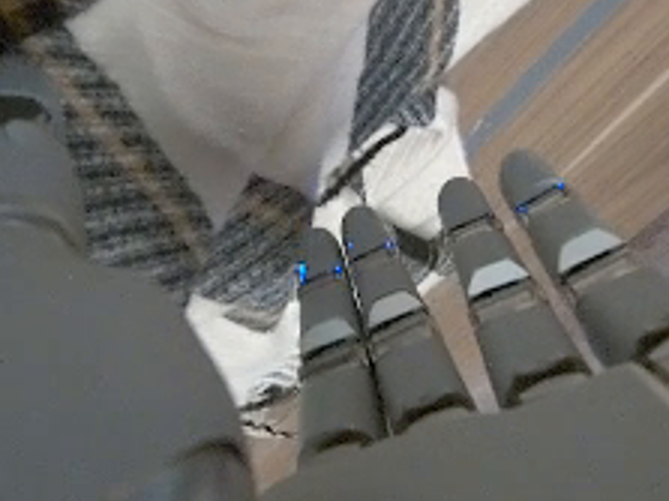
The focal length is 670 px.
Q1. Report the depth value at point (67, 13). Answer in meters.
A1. About 0.139 m.

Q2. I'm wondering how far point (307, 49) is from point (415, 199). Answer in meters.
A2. About 0.158 m.

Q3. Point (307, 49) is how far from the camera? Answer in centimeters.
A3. About 18.7 cm.

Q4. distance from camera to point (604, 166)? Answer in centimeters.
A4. About 42.8 cm.

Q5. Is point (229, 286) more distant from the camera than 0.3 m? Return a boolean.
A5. False

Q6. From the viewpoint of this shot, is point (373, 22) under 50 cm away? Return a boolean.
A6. True

